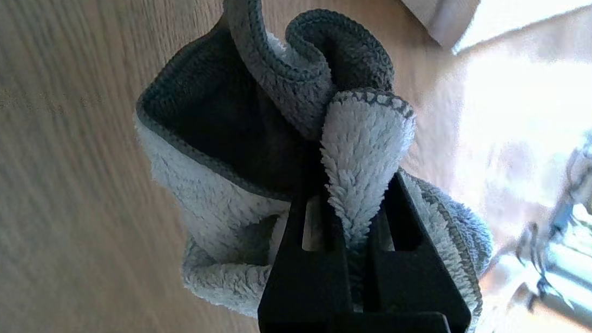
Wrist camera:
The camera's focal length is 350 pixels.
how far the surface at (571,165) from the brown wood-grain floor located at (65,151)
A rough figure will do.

Approximately 1228 millimeters.

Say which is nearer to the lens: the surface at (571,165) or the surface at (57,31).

The surface at (57,31).

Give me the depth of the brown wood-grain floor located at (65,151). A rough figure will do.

Approximately 203 millimeters.

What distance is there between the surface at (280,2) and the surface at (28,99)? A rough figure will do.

Approximately 164 millimeters.

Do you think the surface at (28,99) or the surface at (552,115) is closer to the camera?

The surface at (28,99).

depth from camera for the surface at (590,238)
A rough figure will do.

Approximately 1242 millimeters.

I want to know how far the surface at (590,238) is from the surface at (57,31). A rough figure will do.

Approximately 1647 millimeters.

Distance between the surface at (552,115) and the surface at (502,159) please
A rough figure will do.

Approximately 205 millimeters.

